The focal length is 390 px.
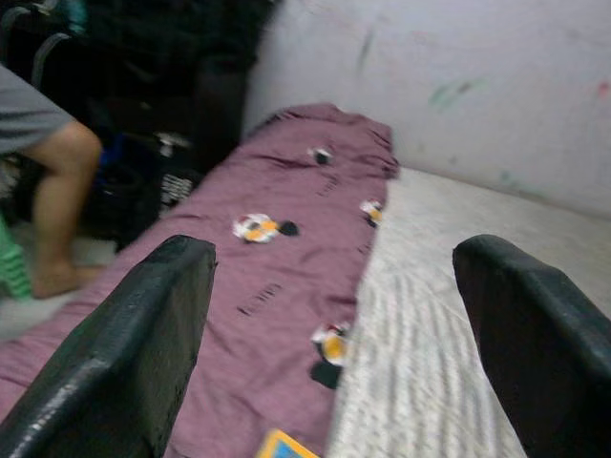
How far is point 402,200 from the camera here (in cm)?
111.3

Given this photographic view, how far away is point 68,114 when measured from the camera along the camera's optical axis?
0.922 m

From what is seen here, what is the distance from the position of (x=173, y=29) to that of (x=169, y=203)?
0.486m

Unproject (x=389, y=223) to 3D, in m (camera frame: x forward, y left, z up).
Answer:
(0.976, -0.208, 0.003)

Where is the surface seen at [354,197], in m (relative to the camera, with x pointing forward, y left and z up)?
(1.012, -0.127, 0.070)

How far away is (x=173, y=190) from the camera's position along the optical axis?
1.191 meters

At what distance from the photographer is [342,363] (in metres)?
0.558

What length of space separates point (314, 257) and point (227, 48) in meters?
0.639

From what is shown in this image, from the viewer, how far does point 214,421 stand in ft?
1.384

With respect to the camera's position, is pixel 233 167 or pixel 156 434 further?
pixel 233 167

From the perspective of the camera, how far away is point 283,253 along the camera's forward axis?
761mm

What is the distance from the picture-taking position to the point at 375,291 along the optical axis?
735mm

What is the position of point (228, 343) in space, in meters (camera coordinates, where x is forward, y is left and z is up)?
(0.546, 0.108, -0.167)

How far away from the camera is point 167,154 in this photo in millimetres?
1199

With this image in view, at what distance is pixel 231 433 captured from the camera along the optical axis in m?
0.414

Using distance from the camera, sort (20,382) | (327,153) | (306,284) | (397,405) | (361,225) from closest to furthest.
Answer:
(20,382) < (397,405) < (306,284) < (361,225) < (327,153)

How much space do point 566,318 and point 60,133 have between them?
1.060 metres

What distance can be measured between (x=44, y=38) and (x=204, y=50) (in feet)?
1.447

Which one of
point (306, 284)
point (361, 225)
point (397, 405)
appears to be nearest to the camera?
point (397, 405)

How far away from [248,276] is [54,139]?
0.595m

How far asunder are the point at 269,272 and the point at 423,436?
35.0 cm

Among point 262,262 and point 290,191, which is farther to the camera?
point 290,191

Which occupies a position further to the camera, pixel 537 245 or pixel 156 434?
pixel 537 245
